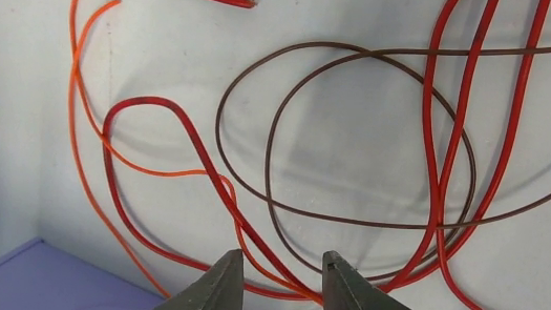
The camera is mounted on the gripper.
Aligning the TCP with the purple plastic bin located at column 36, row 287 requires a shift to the left.
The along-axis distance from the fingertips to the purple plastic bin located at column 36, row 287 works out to 2.0 cm.
